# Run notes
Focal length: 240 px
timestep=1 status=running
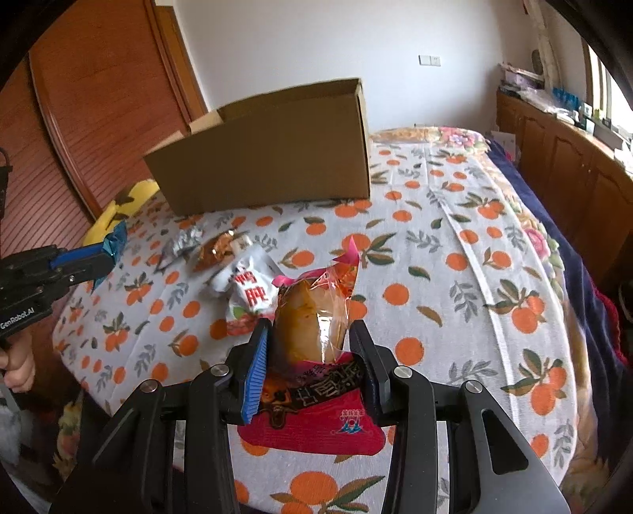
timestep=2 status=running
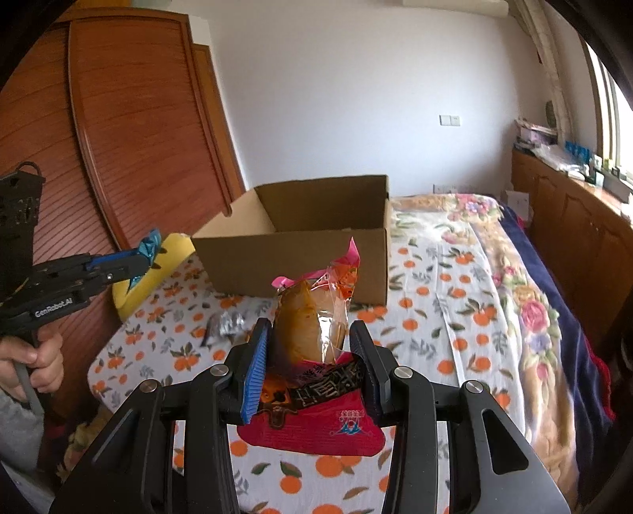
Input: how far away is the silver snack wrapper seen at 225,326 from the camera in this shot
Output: The silver snack wrapper seen at 225,326 sits about 13.1 inches away.
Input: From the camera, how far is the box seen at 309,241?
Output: Looks like 11.8 inches.
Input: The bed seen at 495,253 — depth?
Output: The camera is 28.4 inches from the bed seen at 495,253.
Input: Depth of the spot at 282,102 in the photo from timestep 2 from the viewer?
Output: The camera is 69.0 inches from the spot at 282,102 in the photo from timestep 2.
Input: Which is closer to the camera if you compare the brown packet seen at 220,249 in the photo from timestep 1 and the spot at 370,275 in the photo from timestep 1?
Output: The spot at 370,275 in the photo from timestep 1 is the nearer one.
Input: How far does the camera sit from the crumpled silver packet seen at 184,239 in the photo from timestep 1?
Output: 10.5 inches or so.
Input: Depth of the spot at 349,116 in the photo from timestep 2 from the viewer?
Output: Around 66.7 inches.
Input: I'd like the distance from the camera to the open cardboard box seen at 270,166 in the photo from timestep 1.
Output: Depth: 10.3 inches.
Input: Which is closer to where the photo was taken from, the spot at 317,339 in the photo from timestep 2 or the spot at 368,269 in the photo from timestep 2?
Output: The spot at 317,339 in the photo from timestep 2, I think.
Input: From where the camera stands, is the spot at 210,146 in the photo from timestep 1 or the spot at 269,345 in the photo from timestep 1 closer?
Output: Pretty sure it's the spot at 269,345 in the photo from timestep 1.
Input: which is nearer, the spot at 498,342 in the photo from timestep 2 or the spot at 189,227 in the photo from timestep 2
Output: The spot at 498,342 in the photo from timestep 2 is nearer the lens.
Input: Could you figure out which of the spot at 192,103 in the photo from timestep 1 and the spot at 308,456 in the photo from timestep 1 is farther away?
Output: It would be the spot at 192,103 in the photo from timestep 1.
